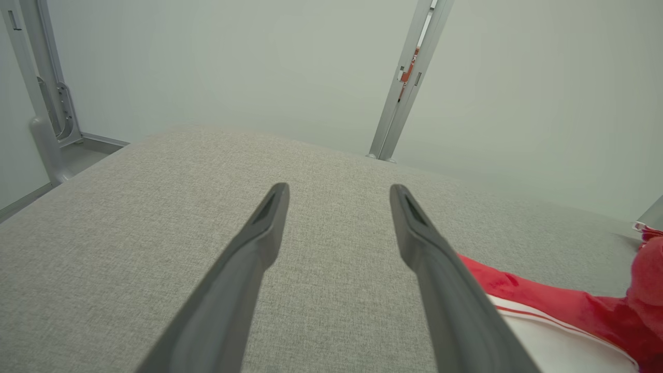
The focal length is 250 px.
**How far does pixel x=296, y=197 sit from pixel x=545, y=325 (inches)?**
10.7 in

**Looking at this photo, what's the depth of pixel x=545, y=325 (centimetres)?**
21.3 cm

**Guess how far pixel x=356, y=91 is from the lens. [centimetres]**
69.8 cm

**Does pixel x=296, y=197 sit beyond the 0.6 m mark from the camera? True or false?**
false

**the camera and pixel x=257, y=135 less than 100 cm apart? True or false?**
true

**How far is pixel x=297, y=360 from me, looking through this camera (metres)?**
0.169 m

